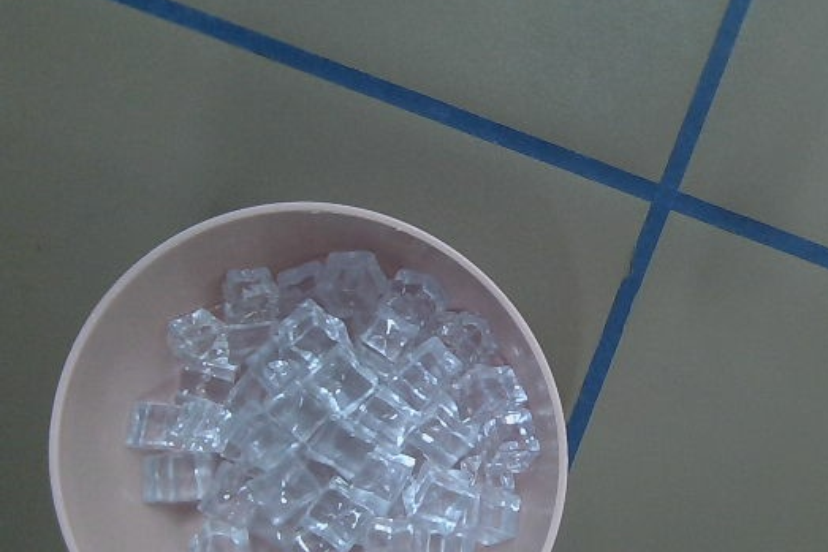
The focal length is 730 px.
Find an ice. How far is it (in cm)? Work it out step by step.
Location: (178, 478)
Edge pixels: (178, 453), (178, 502)
Size in pixels = 502 - 453 = 49 px
Real size: about 2.2 cm
Distance from the camera = focal length * real size / size in pixels = 730 * 2.2 / 49 = 32.8 cm
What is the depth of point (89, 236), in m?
0.374
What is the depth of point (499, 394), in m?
0.330
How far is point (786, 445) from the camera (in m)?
0.385
